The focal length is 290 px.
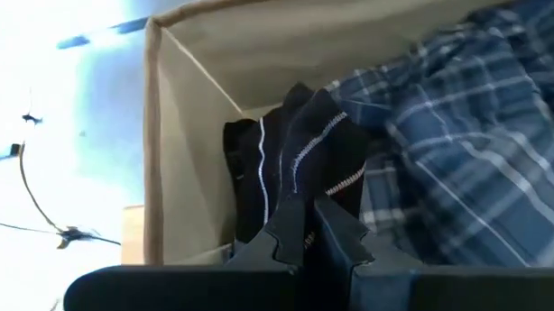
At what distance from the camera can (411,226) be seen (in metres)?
0.16

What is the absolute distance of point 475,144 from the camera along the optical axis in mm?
151

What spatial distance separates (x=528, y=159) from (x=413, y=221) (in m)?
0.06

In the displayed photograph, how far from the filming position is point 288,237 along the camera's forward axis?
2.76 inches

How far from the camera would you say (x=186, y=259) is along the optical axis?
0.16 m

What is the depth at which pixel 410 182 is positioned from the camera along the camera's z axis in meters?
0.16

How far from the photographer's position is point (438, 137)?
0.16 m

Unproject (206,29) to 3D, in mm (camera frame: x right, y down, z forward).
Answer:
(-45, -80, 186)

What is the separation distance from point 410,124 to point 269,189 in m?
0.10

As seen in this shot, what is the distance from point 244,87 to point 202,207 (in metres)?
0.11

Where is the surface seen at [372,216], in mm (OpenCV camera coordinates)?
(55, 35, 168)

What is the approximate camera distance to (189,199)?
174mm

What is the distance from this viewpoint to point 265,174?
129 millimetres

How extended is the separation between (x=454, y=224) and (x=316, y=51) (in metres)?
0.14

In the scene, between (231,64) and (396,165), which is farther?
(231,64)

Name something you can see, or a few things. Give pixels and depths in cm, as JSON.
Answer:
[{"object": "plaid shirt", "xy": [460, 147], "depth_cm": 15.1}]

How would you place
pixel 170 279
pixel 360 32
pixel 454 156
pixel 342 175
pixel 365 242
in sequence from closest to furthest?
1. pixel 170 279
2. pixel 365 242
3. pixel 342 175
4. pixel 454 156
5. pixel 360 32
